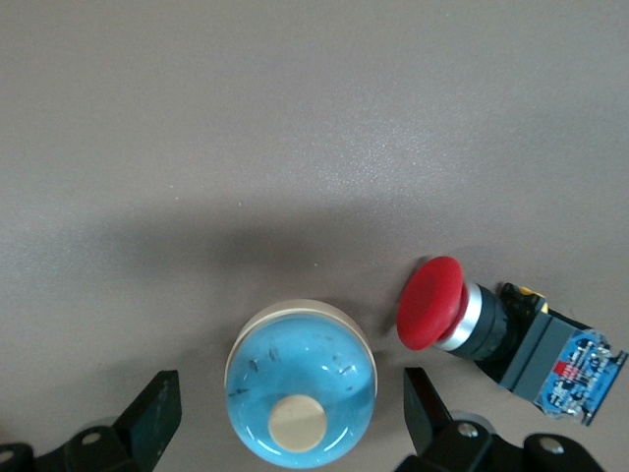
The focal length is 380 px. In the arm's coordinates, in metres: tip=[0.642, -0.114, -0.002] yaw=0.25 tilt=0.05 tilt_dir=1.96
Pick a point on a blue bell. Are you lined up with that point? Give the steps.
Blue bell: at (302, 386)
Spot straight below the gripper: (291, 376)
Offset right in the image ≈ 0.007 m
Offset up in the image ≈ 0.011 m (as if seen from straight overhead; perspective puts the point's pixel below the landing spot)
Image right, in the arm's axes = (cos(yaw), sin(yaw)) = (cos(0.25), sin(0.25)) = (0.969, 0.247)
Image up, in the arm's axes = (-sin(yaw), cos(yaw)) = (-0.247, 0.969)
Move = offset right × image right + offset up × image up = 0.007 × (0.969, 0.247) + 0.011 × (-0.247, 0.969) = (0.004, 0.012) m
Goal = tip + move = (0.642, -0.114) + (0.004, 0.012) = (0.646, -0.102) m
Length of the move = √(0.004² + 0.012²) = 0.013 m
Lined up (within 0.02 m)? 0.013 < 0.02, so yes
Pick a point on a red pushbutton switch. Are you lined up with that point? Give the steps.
Red pushbutton switch: at (491, 329)
Spot straight below the gripper: (291, 376)
Offset right in the image ≈ 0.075 m
Offset up in the image ≈ 0.027 m
Image right, in the arm's axes = (cos(yaw), sin(yaw)) = (cos(0.25), sin(0.25)) = (0.969, 0.247)
Image up, in the arm's axes = (-sin(yaw), cos(yaw)) = (-0.247, 0.969)
Move = offset right × image right + offset up × image up = 0.075 × (0.969, 0.247) + 0.027 × (-0.247, 0.969) = (0.066, 0.045) m
Goal = tip + move = (0.642, -0.114) + (0.066, 0.045) = (0.708, -0.069) m
Length of the move = √(0.066² + 0.045²) = 0.080 m
Lined up (within 0.02 m)? 0.080 ≥ 0.02, so no
